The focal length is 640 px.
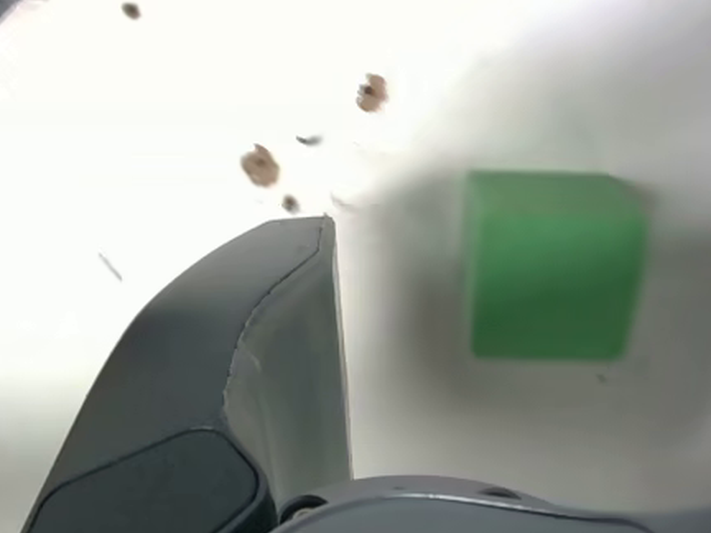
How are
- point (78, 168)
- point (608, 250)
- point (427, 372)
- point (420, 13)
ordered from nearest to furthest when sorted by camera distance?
1. point (608, 250)
2. point (420, 13)
3. point (78, 168)
4. point (427, 372)

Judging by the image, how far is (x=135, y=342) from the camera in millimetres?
89

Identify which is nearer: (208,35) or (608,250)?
(608,250)

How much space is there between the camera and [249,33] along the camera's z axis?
0.586ft

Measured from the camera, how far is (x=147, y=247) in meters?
0.210

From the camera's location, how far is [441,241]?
201 mm

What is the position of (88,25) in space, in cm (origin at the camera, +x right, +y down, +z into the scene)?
(-7.6, -6.9, 18.1)

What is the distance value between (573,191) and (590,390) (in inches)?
3.24

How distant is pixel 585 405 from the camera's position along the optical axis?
22.3 centimetres

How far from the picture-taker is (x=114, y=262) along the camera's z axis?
0.213 metres

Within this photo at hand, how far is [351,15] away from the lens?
175 mm

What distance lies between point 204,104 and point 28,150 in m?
0.060

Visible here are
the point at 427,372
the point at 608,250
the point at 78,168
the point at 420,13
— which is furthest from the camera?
the point at 427,372

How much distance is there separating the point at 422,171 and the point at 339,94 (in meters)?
0.033

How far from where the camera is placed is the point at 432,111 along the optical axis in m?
0.185

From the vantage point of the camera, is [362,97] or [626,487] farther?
[626,487]

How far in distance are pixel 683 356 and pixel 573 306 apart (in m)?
0.078

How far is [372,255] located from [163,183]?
0.228 feet

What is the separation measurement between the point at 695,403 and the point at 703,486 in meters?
0.038

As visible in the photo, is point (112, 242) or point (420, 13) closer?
point (420, 13)

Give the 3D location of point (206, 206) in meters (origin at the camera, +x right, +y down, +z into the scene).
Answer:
(-0.047, -0.019, 0.202)

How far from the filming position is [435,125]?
186 mm

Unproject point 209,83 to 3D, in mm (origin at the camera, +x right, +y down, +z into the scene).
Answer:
(-42, -53, 185)
